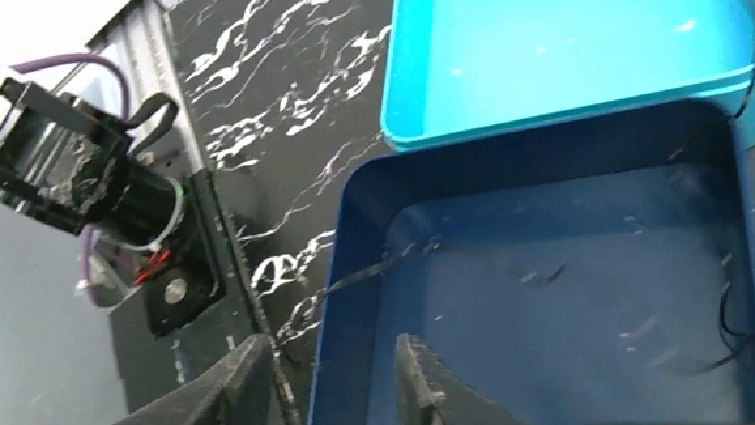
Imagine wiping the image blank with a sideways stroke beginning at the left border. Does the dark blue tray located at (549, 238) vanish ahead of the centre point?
no

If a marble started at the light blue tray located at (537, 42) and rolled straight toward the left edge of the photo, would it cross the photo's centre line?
yes

